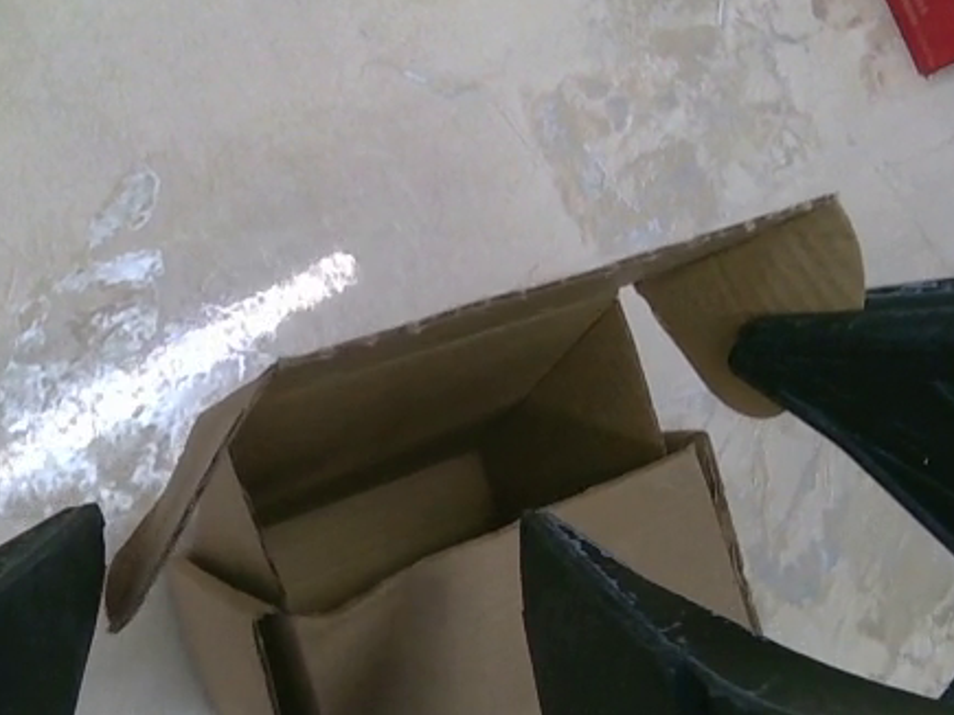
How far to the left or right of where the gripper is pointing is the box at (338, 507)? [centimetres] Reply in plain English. 0.3 cm right, approximately.
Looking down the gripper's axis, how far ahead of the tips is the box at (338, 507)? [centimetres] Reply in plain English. Approx. 7.3 cm.
